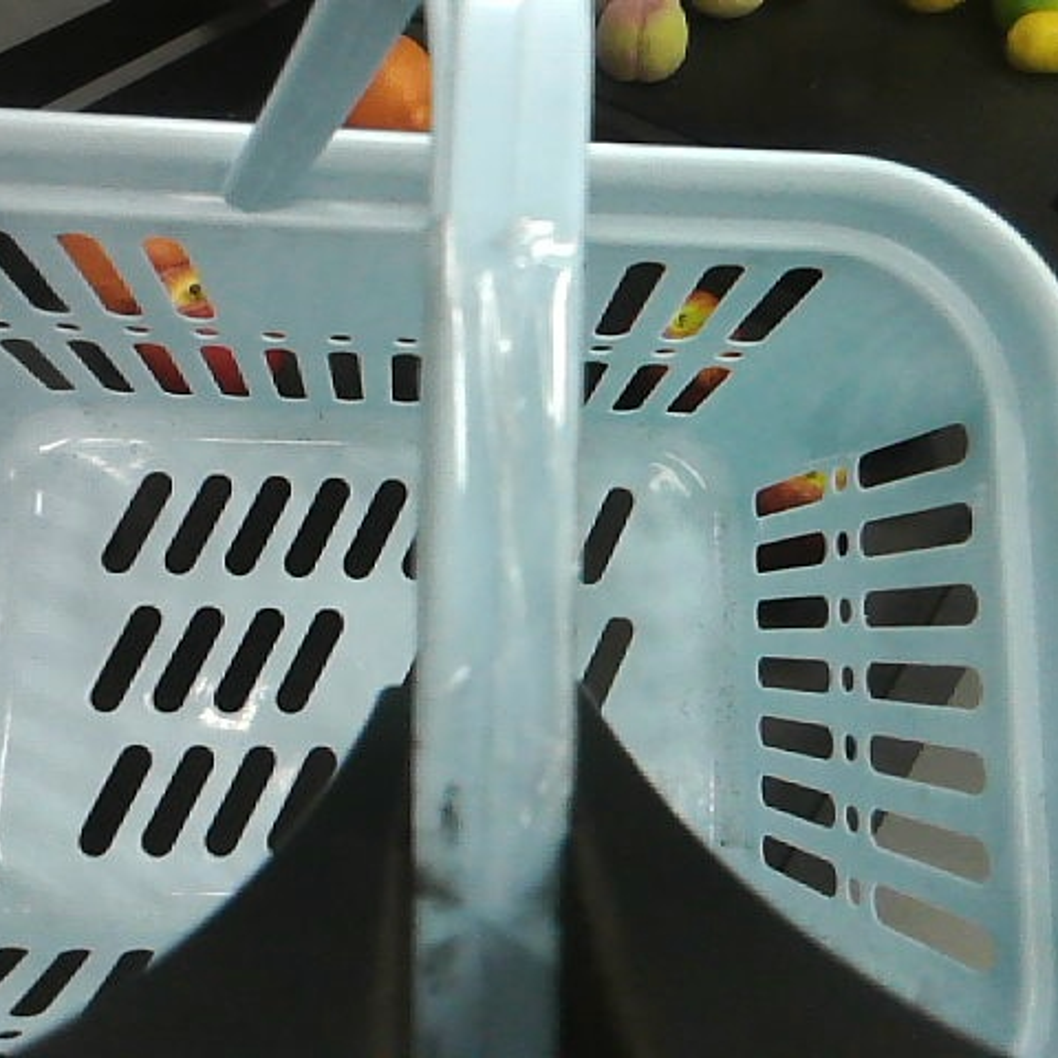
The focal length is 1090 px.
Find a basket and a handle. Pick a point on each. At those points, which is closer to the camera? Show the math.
Basket: at (106, 530), depth: about 33.1 cm
Handle: at (494, 693), depth: about 8.5 cm
Depths: 8.5 < 33.1
Answer: handle
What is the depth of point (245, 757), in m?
0.324
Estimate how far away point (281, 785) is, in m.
0.323
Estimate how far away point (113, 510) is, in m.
0.332
